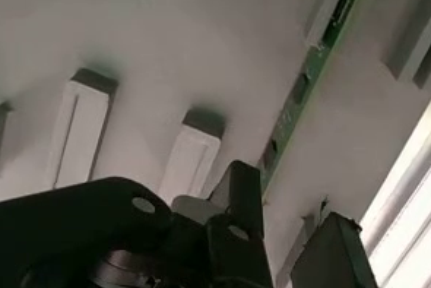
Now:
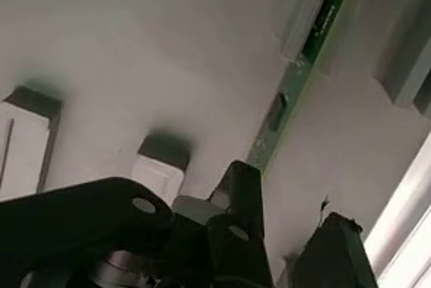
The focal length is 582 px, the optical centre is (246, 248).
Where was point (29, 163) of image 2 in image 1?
[89, 132]
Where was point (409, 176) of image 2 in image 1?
[409, 146]
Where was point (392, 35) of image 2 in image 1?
[395, 25]
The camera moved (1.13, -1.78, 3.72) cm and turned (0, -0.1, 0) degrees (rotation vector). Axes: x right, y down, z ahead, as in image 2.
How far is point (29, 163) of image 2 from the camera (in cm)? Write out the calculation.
In image 1: (89, 132)
Lens distortion: small
With the camera's turn undone = (89, 132) rotated by (0, 0.1, 0) degrees = (90, 132)
Disparity in x = 90 − 29 = 61 px
Pixels from centre = 90 − 246 = -156 px
Depth = (focal length × move right − pixels from centre × move ahead) / disparity = (582 × 1.13 − (-156) × 3.72) / 61 = (657.66 − (-580.32)) / 61 = 1237.98 / 61 = 20.3 cm
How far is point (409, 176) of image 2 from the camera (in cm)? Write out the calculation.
In image 1: (409, 146)
Lens distortion: small
With the camera's turn undone = (409, 146) rotated by (0, 0.1, 0) degrees = (410, 146)
Disparity in y = 146 − 176 = -30 px
Pixels from centre = 146 − 248 = -102 px
Depth = (focal length × move down − pixels from centre × move ahead) / disparity = (582 × (-1.78) − (-102) × 3.72) / (-30) = (-1035.96 − (-379.44)) / (-30) = -656.52 / (-30) = 21.9 cm
